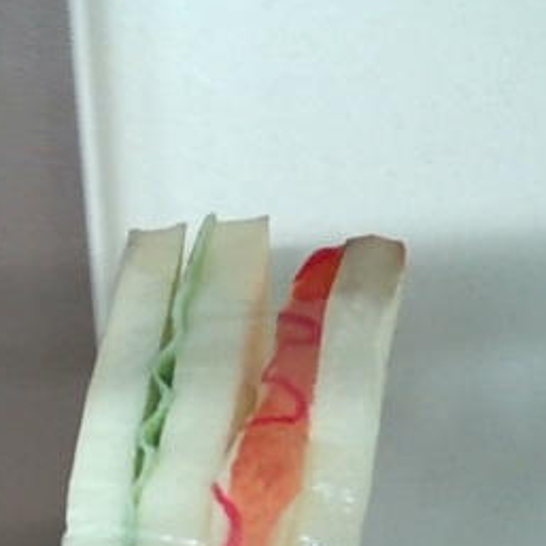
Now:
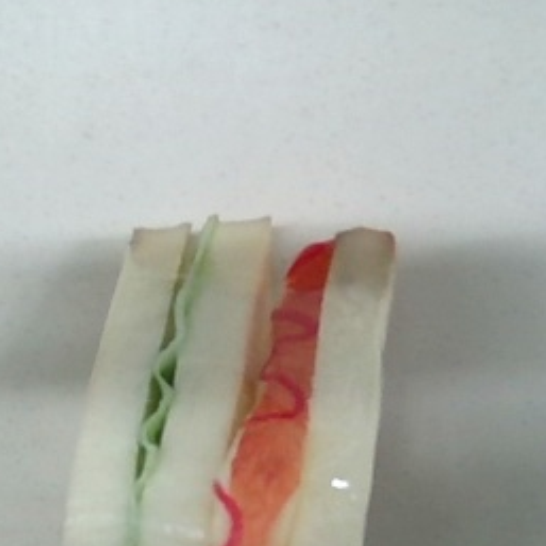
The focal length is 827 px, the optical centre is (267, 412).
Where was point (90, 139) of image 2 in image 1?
[267, 5]
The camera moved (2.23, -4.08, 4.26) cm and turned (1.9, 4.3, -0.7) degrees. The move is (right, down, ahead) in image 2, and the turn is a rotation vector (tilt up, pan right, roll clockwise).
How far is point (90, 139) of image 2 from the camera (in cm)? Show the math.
In image 1: (267, 5)
Lens distortion: small
Without the rotation = (267, 5) rotated by (-1.9, -4.3, 0.7) degrees = (210, 37)
Disparity in x = 210 - 90 = 120 px
Pixels from centre = 210 - 267 = -57 px
Depth = (focal length * move right - pixels from centre * move ahead) / disparity = (827 * 2.23 - (-57) * 4.26) / 120 = (1844.21 - (-242.82)) / 120 = 2087.03 / 120 = 17.4 cm
